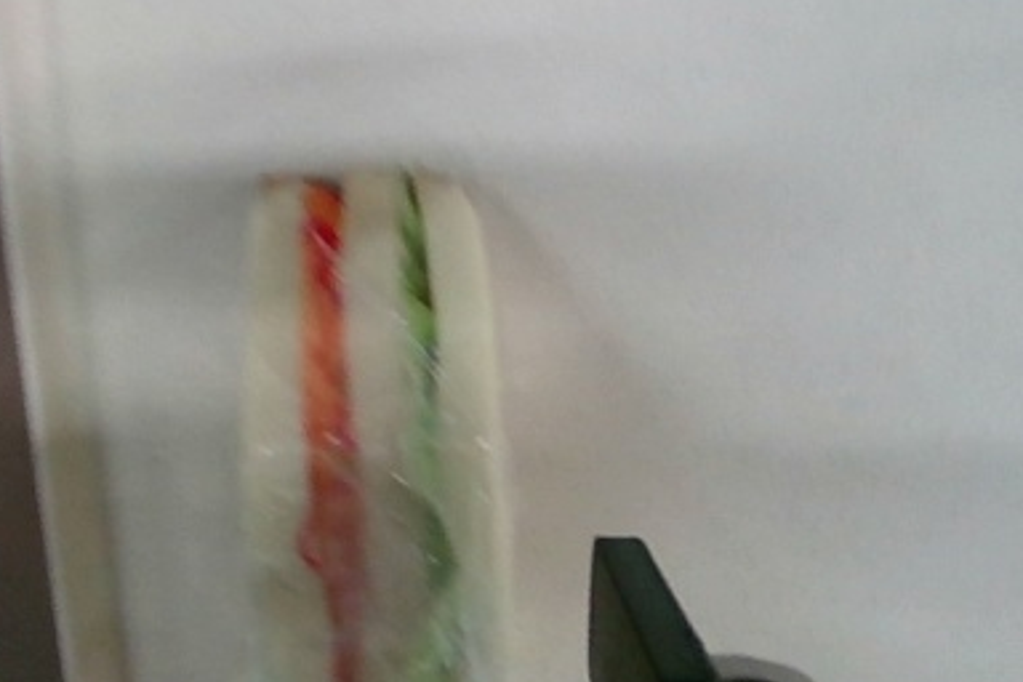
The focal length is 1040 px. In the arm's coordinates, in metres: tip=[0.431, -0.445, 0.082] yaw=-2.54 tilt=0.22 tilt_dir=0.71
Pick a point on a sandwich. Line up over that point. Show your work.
Sandwich: pixel (374, 499)
Where the gripper would land: (329, 490)
Gap right in the picture ≈ 0.008 m
Gap up in the picture ≈ -0.002 m
Picture right, in the arm's axes = (cos(yaw), sin(yaw)) = (cos(-2.54), sin(-2.54)) = (-0.824, -0.566)
Picture up, in the arm's axes = (-sin(yaw), cos(yaw)) = (0.566, -0.824)
Move = gap right * picture right + gap up * picture up = 0.008 * (-0.824, -0.566) + (-0.002) * (0.566, -0.824) = (-0.008, -0.003) m
New position = tip + move = (0.431, -0.445) + (-0.008, -0.003) = (0.423, -0.448) m
Distance to move = sqrt((-0.008)^2 + (-0.003)^2) = 0.009 m
Lined up before moving (within 0.02 m)? 0.009 < 0.02, so yes
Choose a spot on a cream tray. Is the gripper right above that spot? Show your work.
Cream tray: pixel (845, 102)
Where the gripper would land: (329, 490)
Gap right in the picture ≈ 0.094 m
Gap up in the picture ≈ 0.065 m
Picture right, in the arm's axes = (cos(yaw), sin(yaw)) = (cos(-2.54), sin(-2.54)) = (-0.824, -0.566)
Picture up, in the arm's axes = (-sin(yaw), cos(yaw)) = (0.566, -0.824)
Move = gap right * picture right + gap up * picture up = 0.094 * (-0.824, -0.566) + 0.065 * (0.566, -0.824) = (-0.041, -0.107) m
New position = tip + move = (0.431, -0.445) + (-0.041, -0.107) = (0.390, -0.552) m
Distance to move = sqrt((-0.041)^2 + (-0.107)^2) = 0.115 m
Lined up (within 0.02 m)? 0.115 >= 0.02, so no
